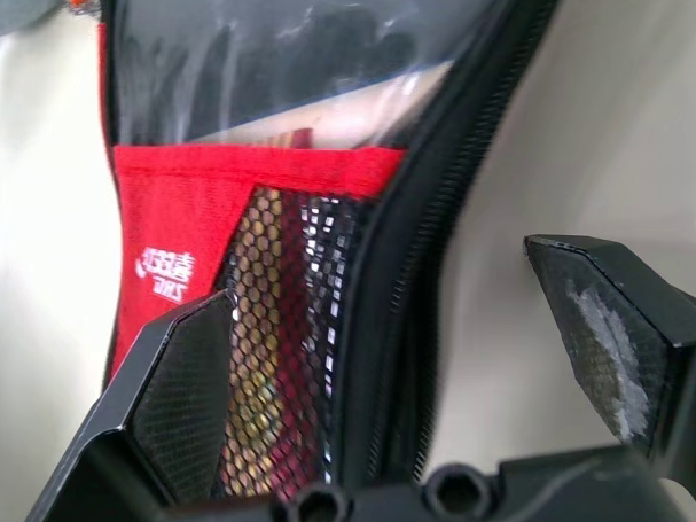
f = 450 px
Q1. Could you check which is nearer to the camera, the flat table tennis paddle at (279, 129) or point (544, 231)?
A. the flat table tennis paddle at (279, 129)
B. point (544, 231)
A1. B

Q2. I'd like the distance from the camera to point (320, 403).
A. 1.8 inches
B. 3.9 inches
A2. B

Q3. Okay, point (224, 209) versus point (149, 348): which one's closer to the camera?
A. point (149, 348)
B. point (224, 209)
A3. A

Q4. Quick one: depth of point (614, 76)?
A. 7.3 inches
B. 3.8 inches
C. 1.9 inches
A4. B

